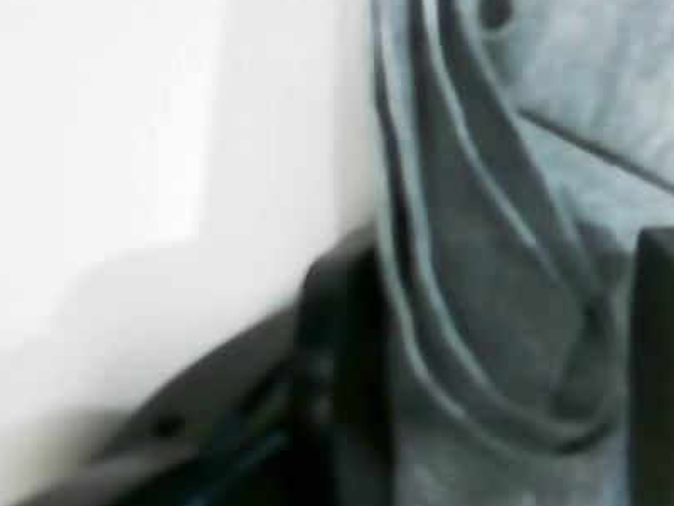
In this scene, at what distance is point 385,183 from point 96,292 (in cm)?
3.5

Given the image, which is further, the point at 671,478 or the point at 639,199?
the point at 639,199

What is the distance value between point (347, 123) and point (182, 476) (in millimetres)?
54

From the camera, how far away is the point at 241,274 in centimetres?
11.6

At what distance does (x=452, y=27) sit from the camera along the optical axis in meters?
0.117

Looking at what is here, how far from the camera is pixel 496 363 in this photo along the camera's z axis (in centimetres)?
11.6

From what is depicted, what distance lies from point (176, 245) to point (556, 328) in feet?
0.155

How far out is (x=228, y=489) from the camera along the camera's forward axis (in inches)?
3.22

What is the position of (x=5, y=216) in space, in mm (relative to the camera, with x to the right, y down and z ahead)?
(-34, -3, 109)

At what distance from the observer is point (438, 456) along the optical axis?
4.64 inches

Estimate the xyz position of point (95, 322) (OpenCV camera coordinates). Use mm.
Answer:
(-26, 8, 112)

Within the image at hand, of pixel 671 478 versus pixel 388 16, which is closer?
pixel 671 478

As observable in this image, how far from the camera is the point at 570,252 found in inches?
4.59

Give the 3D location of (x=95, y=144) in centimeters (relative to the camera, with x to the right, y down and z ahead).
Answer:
(-2.5, -1.2, 11.1)

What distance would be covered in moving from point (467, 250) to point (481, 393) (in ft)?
0.061

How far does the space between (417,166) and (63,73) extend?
0.040 meters

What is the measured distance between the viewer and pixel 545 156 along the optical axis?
0.384 feet

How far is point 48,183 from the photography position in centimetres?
11.0

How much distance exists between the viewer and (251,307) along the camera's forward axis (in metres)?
0.117
